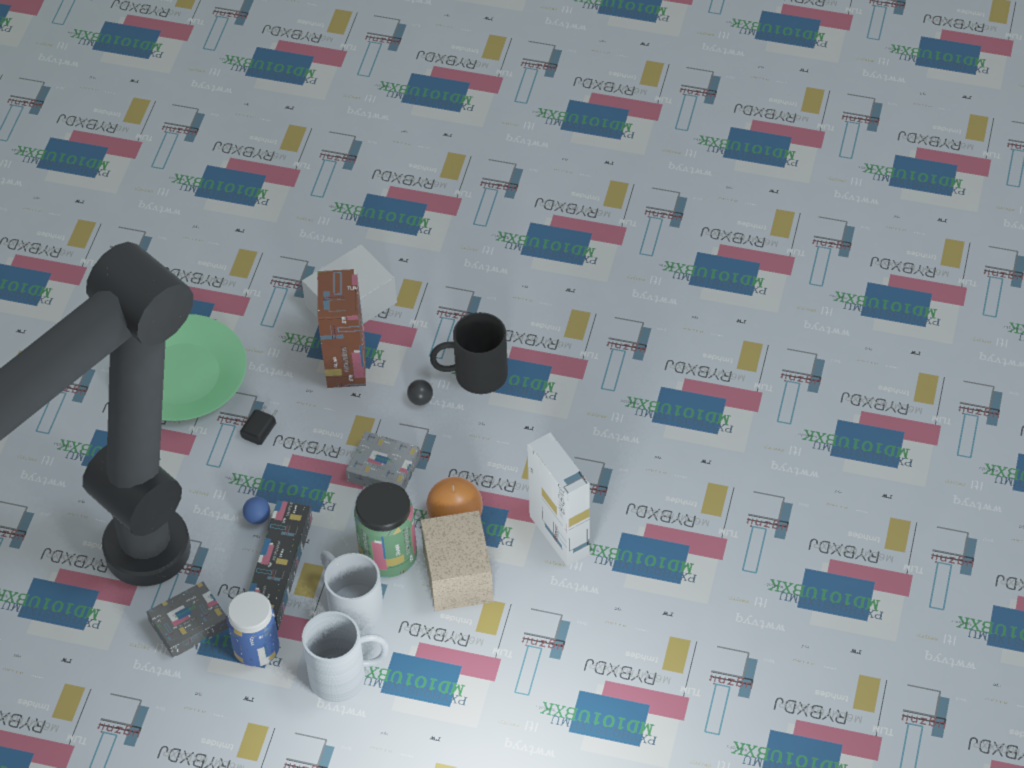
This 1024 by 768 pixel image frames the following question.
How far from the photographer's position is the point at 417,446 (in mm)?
3807

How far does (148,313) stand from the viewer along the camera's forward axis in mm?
3305

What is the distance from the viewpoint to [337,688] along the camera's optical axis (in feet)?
11.68

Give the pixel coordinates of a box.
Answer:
(281, 554)

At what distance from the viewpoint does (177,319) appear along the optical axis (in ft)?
11.03

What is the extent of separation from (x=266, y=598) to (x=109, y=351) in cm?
44.6

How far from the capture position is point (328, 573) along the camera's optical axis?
362.8cm

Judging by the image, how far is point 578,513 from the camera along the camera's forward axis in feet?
11.88

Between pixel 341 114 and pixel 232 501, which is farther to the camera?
pixel 341 114

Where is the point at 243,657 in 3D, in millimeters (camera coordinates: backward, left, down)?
(-3606, 369, 376)

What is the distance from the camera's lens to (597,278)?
4020mm

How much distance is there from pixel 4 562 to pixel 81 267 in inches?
21.35

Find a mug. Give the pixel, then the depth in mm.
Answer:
(353, 587), 3694 mm

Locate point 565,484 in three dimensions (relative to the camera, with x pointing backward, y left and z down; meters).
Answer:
(-3.576, -0.073, 0.137)

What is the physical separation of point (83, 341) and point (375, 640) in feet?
1.92

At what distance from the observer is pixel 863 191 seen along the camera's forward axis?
13.488 feet

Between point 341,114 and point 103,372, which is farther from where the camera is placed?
point 341,114

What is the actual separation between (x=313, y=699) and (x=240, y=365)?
576 millimetres
